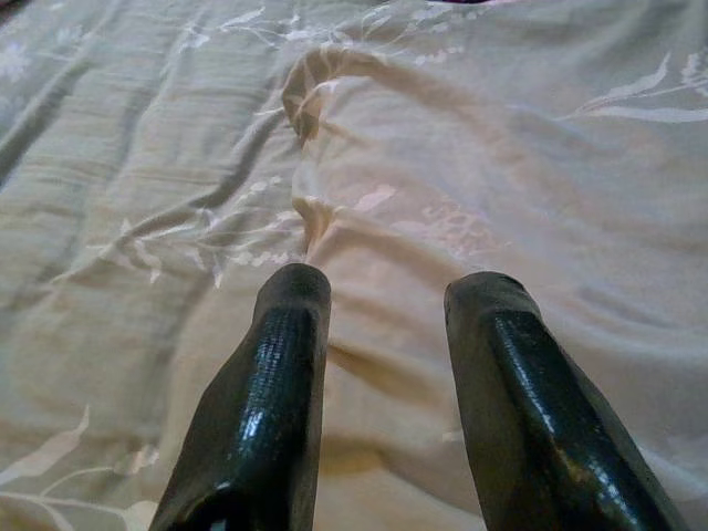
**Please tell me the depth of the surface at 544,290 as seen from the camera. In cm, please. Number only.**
23.2

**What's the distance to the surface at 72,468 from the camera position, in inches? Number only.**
11.6

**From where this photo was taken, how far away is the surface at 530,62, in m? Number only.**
0.357

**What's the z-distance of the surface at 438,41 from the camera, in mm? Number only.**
384

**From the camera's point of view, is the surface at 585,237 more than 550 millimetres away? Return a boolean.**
False

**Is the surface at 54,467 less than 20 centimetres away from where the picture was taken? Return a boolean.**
False

